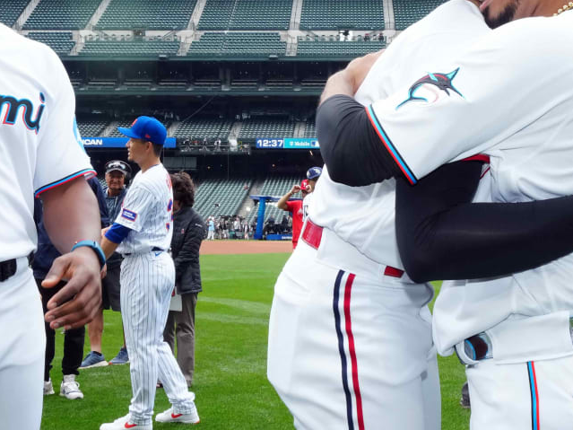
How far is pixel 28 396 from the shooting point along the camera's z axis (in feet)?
7.53

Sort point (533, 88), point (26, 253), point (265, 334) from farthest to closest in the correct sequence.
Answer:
point (265, 334) > point (26, 253) > point (533, 88)

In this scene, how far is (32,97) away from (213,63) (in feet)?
159

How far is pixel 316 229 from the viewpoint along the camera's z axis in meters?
2.13

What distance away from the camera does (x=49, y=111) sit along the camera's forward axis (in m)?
2.55

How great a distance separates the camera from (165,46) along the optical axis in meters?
48.5

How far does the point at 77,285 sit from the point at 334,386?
0.82 meters

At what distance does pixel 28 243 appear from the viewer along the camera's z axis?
240cm

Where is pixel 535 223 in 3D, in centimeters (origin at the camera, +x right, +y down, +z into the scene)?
(46, 1, 142)

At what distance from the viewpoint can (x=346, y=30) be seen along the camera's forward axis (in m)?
48.7

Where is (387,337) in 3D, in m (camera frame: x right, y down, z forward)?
(0.25, 0.30, 1.90)

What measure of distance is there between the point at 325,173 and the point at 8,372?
999mm

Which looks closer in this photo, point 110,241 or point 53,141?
point 53,141

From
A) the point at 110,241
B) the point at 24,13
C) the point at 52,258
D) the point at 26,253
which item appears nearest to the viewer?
the point at 26,253

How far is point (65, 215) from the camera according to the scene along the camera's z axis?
8.47ft

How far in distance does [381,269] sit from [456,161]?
479mm

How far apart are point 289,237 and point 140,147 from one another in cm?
3530

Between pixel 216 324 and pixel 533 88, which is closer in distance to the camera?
pixel 533 88

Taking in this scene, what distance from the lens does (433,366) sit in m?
2.01

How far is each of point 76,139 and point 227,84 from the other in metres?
47.5

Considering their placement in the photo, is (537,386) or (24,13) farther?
(24,13)

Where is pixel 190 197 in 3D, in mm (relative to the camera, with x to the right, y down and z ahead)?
(-889, -158, 7824)

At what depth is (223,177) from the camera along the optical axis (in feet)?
165
